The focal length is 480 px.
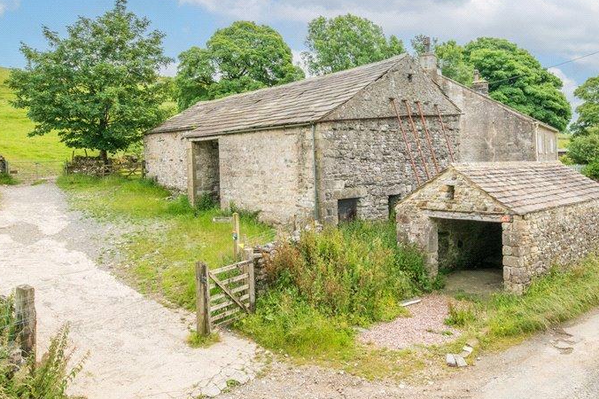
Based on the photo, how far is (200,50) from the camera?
35.4 metres

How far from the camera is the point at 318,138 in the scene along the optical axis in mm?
14031

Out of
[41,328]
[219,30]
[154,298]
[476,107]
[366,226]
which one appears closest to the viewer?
[41,328]

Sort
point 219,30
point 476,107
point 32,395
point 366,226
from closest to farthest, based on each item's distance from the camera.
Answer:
point 32,395
point 366,226
point 476,107
point 219,30

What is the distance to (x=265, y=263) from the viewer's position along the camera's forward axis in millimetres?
9882

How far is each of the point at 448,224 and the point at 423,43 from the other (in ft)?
39.5

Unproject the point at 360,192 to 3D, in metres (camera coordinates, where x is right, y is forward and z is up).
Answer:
(1.93, 14.91, 0.22)

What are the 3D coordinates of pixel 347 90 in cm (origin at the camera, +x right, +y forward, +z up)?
(159, 1528, 356)

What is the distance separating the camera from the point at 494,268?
13639 mm

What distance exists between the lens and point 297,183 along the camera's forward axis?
1486 centimetres

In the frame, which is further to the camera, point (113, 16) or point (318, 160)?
point (113, 16)

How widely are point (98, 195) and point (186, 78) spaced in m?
15.2

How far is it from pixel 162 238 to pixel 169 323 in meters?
6.04

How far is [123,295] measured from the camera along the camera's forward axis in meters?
10.9

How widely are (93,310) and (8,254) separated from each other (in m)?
5.32

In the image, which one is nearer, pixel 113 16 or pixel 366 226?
pixel 366 226

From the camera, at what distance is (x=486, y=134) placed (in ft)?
84.9

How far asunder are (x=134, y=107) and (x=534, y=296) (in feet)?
75.3

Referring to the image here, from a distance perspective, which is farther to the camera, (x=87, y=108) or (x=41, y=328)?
(x=87, y=108)

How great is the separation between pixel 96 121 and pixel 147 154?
10.5 ft

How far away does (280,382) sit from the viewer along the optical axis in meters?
7.27

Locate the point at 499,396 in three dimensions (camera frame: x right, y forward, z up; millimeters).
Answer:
(2827, 6684, -2772)

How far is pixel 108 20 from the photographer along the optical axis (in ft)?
89.2
